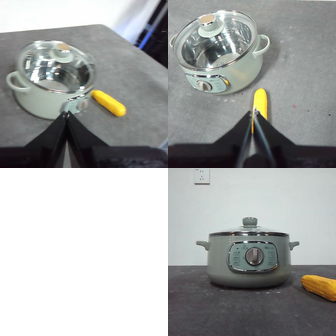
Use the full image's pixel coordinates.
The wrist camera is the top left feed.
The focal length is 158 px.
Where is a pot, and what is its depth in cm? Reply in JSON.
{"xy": [46, 99], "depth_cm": 40.6}
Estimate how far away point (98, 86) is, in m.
0.655
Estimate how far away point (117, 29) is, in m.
1.345
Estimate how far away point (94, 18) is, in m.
1.093
